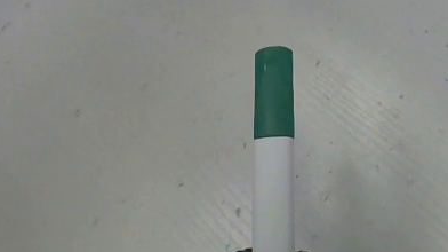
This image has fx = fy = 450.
Q: Checking: how far is the dark green cap at pixel (x=272, y=110) from my camera right now in cm? Answer in JSON.
A: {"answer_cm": 14}
